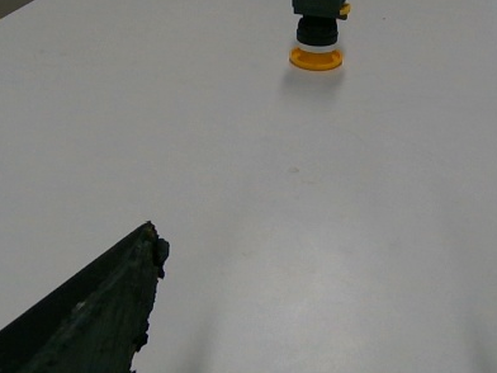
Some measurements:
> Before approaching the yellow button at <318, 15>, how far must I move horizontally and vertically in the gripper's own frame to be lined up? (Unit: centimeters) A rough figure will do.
1 left, 3 down
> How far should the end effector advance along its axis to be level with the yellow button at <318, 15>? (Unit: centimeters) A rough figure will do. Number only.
26
